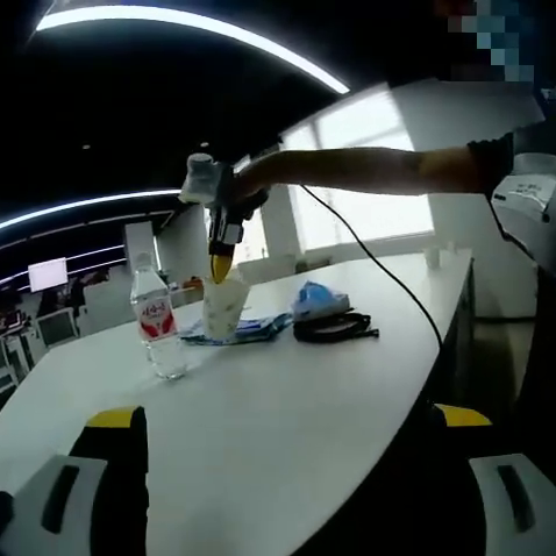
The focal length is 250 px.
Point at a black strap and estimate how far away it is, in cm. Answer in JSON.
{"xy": [340, 328], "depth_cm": 38.3}
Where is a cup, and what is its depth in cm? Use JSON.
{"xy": [223, 301], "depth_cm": 35.1}
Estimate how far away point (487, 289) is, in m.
1.811
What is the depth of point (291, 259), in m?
2.477
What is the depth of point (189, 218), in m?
5.412
